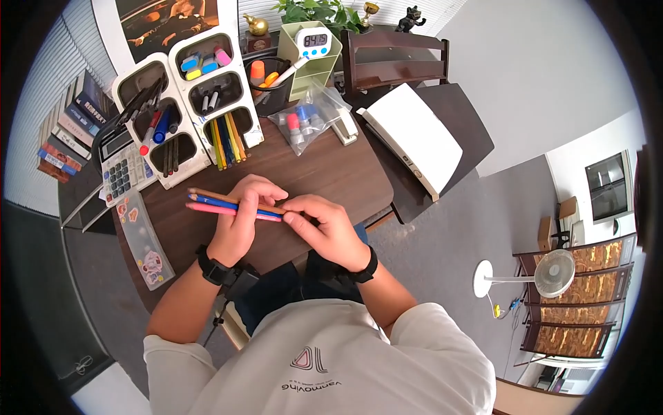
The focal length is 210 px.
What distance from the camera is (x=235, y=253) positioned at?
269 mm

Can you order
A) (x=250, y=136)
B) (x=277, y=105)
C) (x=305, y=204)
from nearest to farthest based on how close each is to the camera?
(x=305, y=204) < (x=250, y=136) < (x=277, y=105)

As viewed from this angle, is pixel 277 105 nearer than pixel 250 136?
No

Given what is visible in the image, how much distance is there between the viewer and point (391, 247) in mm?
1232

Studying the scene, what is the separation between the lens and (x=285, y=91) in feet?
1.31

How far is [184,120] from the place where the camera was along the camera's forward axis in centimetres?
25.7

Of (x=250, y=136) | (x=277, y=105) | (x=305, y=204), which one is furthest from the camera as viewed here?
(x=277, y=105)

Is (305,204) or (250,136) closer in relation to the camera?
(305,204)

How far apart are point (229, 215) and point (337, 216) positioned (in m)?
0.15

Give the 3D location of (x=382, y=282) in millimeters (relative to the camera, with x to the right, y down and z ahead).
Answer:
(104, 155, 368)

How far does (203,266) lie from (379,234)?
108.6 centimetres

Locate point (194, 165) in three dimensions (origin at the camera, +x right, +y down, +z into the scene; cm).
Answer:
(-23.3, -5.9, 31.5)

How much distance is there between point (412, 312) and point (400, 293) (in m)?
0.05

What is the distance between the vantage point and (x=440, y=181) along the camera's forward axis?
22.01 inches

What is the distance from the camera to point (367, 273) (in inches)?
12.77

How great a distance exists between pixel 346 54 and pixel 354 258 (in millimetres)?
557

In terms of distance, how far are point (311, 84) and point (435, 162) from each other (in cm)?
41.6

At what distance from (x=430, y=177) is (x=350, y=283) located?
0.39 meters

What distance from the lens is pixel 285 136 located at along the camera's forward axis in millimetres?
393

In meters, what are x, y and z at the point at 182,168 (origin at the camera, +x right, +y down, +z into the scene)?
(-0.251, -0.053, 0.302)

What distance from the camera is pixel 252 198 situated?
0.24m

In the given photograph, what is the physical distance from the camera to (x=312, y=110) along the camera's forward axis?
1.311 ft

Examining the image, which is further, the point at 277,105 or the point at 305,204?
the point at 277,105
